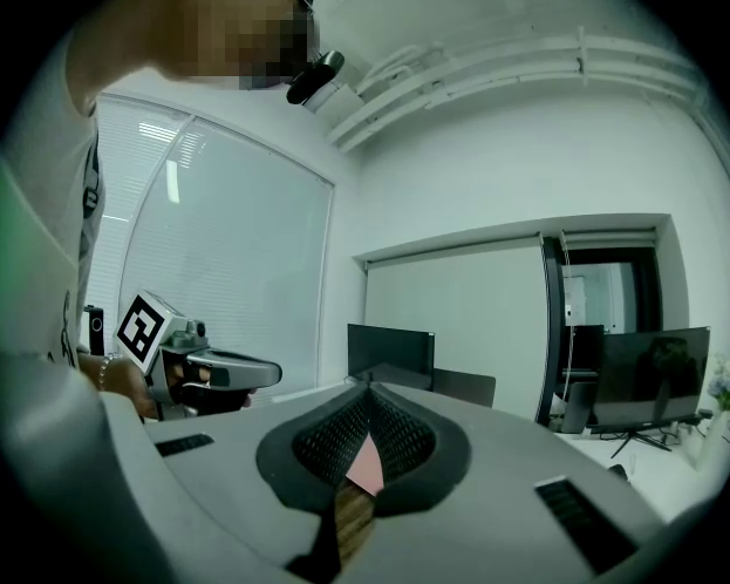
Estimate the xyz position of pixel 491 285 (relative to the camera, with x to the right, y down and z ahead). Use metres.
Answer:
(0.793, -0.042, 0.970)

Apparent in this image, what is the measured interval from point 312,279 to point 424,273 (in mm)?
864

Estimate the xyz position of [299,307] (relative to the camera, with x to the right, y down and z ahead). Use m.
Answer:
(-0.483, 0.116, 1.253)

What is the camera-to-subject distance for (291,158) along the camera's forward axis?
118.0cm

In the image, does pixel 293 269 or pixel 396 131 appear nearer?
pixel 293 269

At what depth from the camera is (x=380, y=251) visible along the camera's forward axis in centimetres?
142.6

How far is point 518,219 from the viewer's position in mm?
771

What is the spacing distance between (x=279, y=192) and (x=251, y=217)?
0.305 meters

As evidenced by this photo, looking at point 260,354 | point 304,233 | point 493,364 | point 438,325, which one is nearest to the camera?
point 493,364

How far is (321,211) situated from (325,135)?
89.6 cm

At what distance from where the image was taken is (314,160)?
1.358 metres

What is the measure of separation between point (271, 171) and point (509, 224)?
1626 millimetres

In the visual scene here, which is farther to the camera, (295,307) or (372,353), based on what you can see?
(295,307)

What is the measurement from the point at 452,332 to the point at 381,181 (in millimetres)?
1469

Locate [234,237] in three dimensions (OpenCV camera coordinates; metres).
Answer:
(-0.806, -0.340, 0.931)

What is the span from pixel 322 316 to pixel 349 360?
407mm

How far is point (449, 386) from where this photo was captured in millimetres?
833

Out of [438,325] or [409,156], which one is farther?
[409,156]

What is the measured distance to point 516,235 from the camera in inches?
34.54

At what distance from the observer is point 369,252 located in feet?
4.832

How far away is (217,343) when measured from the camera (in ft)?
2.716

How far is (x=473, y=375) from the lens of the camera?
0.763 meters

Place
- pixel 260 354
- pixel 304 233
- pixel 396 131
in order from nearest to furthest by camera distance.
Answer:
pixel 260 354, pixel 304 233, pixel 396 131
